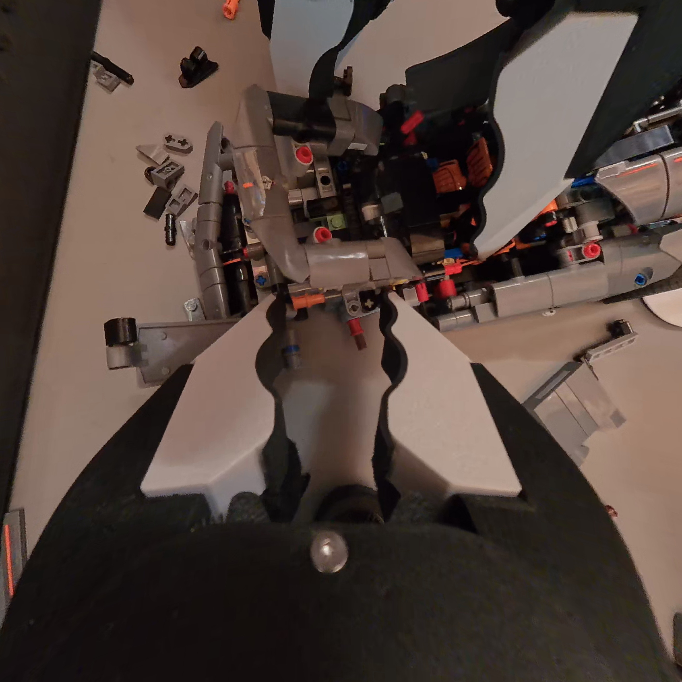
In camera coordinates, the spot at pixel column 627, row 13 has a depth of 6.6 cm.
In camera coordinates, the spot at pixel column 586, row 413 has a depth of 18.0 cm.
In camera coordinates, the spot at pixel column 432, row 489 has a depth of 6.7 cm.
